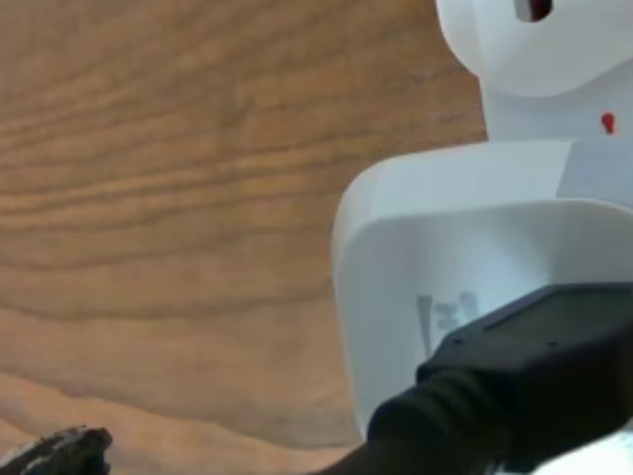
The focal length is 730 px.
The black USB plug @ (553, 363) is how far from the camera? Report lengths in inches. 2.1 in
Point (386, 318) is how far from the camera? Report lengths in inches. 3.8 in
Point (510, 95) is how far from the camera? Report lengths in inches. 4.3 in
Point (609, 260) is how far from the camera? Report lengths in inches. 2.9 in
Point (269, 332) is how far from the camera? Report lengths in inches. 7.7 in
